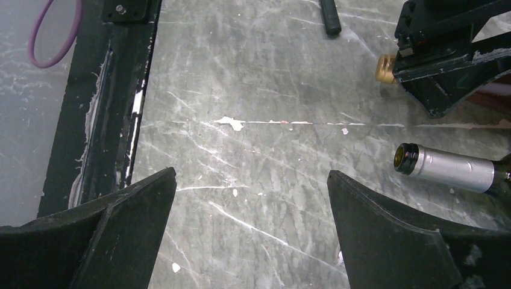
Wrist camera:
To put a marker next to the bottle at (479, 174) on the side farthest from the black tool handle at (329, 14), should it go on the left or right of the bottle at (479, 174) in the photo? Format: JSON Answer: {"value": "right"}
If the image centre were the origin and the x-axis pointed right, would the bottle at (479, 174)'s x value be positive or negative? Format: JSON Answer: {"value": "positive"}
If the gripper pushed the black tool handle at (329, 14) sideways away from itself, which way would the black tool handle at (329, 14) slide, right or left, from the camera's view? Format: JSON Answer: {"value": "right"}
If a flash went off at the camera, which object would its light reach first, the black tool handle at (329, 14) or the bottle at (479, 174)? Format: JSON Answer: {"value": "the bottle"}
